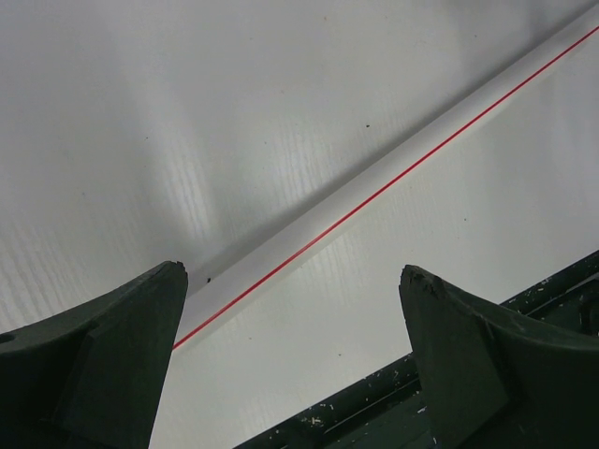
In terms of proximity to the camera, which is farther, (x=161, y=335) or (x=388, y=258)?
(x=388, y=258)

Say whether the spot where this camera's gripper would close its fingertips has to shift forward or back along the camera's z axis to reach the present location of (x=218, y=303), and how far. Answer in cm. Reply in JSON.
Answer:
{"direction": "forward", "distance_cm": 5.5}

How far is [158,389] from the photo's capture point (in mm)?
121

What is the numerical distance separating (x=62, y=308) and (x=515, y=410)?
0.212 metres

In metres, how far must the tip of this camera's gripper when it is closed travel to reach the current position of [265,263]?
0.070

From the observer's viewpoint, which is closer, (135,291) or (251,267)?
(135,291)

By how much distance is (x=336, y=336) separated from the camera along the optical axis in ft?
0.881

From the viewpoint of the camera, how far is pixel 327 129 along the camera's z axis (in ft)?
0.809

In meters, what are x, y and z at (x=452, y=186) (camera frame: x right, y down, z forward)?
(0.123, -0.032, 0.296)

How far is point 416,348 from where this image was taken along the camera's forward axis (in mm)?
129

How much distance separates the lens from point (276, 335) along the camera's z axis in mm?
249

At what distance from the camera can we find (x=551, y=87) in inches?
12.95

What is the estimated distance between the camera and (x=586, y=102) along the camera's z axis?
0.350 m

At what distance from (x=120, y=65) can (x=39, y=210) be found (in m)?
0.087

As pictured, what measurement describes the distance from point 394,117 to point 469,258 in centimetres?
13.9

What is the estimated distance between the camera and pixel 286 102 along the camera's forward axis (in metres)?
0.233

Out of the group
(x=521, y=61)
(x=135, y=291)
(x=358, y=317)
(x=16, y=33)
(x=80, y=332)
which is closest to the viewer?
(x=80, y=332)

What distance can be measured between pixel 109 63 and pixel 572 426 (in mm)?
231

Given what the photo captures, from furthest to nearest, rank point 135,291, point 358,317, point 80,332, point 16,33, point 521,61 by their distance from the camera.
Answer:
point 521,61 → point 358,317 → point 16,33 → point 135,291 → point 80,332

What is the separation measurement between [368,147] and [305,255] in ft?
0.306

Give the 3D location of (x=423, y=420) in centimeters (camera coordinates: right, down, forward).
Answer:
(10.6, 16.7, 31.3)

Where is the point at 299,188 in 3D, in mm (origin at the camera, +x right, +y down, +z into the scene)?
(-1, -25, 243)

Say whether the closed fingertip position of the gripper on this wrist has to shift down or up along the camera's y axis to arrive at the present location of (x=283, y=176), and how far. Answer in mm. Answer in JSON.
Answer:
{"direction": "up", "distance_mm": 51}

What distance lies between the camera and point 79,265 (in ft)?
0.648

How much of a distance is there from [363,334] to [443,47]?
0.742 ft

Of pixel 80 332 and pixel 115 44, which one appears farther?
pixel 115 44

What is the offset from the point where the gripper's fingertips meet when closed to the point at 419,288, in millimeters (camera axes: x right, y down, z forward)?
(44, 3, -25)
